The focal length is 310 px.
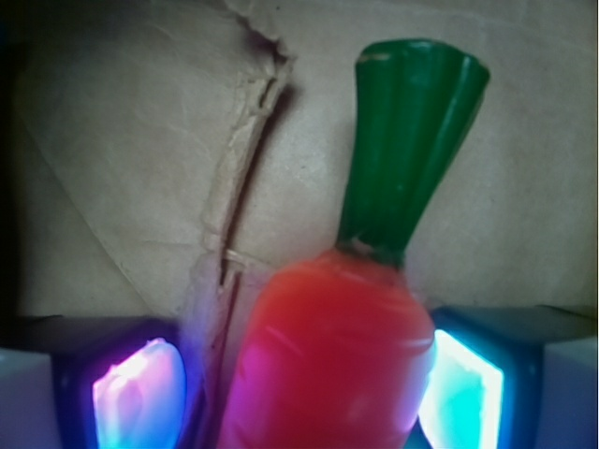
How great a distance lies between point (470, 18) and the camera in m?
0.063

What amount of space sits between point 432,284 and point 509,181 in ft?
0.089

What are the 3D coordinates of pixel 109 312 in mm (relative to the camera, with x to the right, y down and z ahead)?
(-38, 18, 65)

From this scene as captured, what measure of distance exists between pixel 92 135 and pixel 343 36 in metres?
0.059

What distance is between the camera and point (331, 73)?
0.211 feet

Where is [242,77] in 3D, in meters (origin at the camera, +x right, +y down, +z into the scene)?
(-0.009, -0.032, 0.064)

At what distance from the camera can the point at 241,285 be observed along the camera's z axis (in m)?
0.064

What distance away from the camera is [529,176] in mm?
61

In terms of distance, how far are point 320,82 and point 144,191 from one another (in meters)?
0.044

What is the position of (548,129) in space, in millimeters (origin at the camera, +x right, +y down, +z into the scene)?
(57, -21, 61)

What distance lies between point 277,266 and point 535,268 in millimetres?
54

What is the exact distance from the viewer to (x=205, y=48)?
65mm

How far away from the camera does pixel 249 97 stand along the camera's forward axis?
0.064 metres

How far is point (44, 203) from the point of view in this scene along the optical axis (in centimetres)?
6.7

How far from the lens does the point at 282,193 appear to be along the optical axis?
64 millimetres

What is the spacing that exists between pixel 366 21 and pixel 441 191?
0.040 metres

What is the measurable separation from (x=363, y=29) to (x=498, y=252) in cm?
5.5

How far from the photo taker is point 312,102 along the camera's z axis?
0.064m
